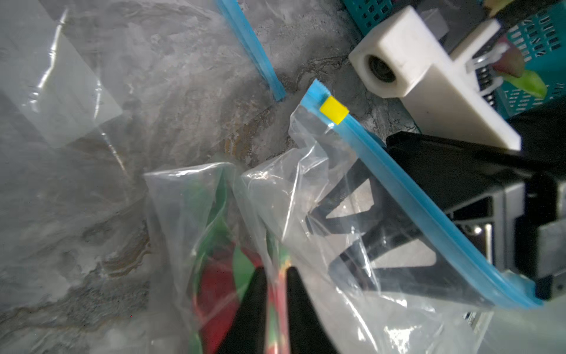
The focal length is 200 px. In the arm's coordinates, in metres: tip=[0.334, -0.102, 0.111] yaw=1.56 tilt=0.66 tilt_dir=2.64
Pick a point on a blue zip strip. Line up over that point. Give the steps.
Blue zip strip: pixel (268, 71)
Where the gripper would land: (242, 234)
Error right in the image ≈ 0.022 m
Error up in the image ≈ 0.154 m
Image right, in the arm's axes = (cos(yaw), sin(yaw)) = (cos(1.56), sin(1.56)) = (0.011, 1.000)
Image up, in the arm's axes = (-sin(yaw), cos(yaw)) = (-1.000, 0.011)
Move = error right * image right + error up * image up = 0.022 * (0.011, 1.000) + 0.154 * (-1.000, 0.011) = (-0.154, 0.024) m
Goal = tip + move = (0.334, -0.102) + (-0.154, 0.024) = (0.180, -0.078) m
Length of the move = sqrt((-0.154)^2 + 0.024^2) = 0.156 m
Lined up before moving (within 0.02 m)? 0.156 >= 0.02, so no
